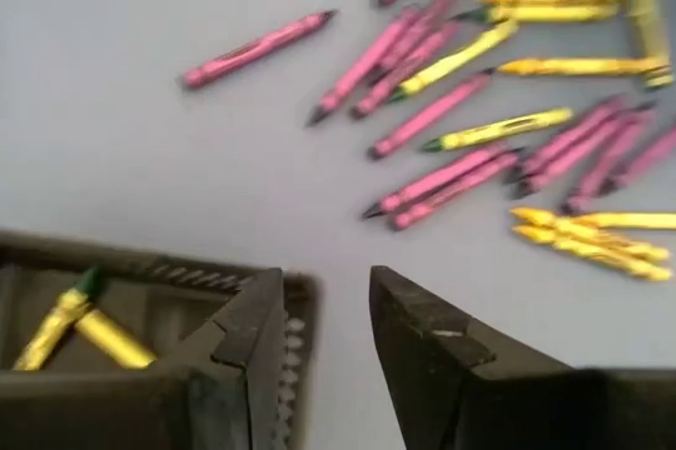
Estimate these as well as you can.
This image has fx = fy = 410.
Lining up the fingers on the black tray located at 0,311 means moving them 5.7 inches to the left and 2.0 inches down.
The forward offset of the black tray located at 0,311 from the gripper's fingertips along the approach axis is 2.6 inches.
